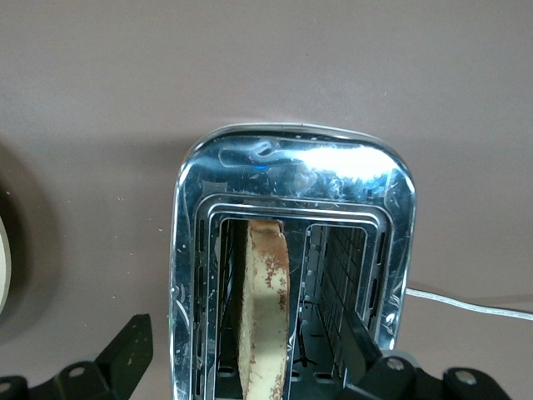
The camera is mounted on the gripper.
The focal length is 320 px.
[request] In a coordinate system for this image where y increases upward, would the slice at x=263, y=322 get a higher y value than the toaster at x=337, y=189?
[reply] No
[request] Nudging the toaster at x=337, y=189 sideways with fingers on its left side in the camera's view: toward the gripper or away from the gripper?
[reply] Away from the gripper
